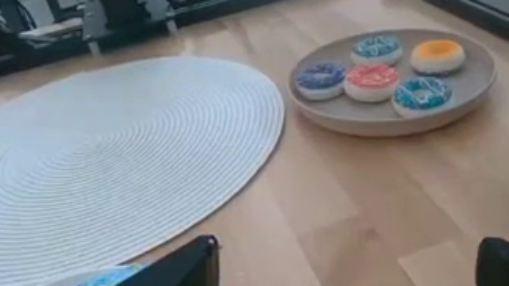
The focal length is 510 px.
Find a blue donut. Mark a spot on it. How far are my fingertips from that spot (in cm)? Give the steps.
Where the fingertips would meet: at (346, 275), depth ≈ 10.9 cm
Blue donut: at (425, 92), depth ≈ 42.1 cm
Ahead = object depth - fingertip depth = 42.1 - 10.9 = 31.2 cm
Right of the fingertips ≈ 9.6 cm
Down from the fingertips ≈ -9.9 cm
Straight-line distance = sqrt(ahead^2 + right^2 + down^2) = sqrt(31.2^2 + 9.6^2 + (-9.9)^2) = 34.1 cm
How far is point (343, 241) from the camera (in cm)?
32.4
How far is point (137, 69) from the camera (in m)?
0.605
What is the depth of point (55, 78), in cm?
63.2
